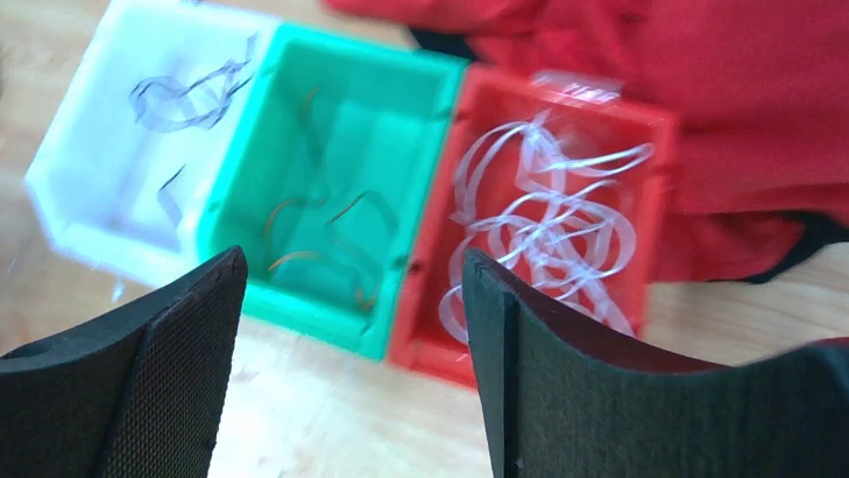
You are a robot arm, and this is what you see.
**Question:** which way does the white bin at (131, 241) need to move to get to the red garment at (714, 11)? left or right?
**Answer:** right

**Question:** For moving the red garment at (714, 11) to the white bin at (131, 241), state the direction in the image: up or down.
**Answer:** down

